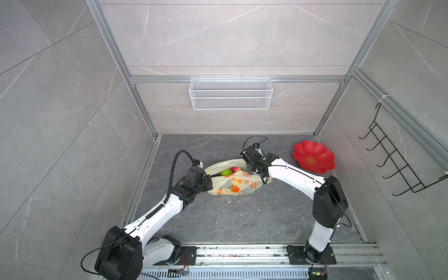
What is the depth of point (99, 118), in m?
0.744
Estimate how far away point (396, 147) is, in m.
0.686
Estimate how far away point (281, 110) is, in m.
1.122
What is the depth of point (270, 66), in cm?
89.8
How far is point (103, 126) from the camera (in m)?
0.767
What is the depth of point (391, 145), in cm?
69.3
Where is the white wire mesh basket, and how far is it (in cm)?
(214, 91), 98.7 cm
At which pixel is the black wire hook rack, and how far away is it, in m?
(415, 185), 0.594 m
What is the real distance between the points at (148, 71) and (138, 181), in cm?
64.6
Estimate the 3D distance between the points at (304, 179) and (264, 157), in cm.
17.2
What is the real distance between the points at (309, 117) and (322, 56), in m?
0.402
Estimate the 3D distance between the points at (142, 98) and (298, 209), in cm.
110.5
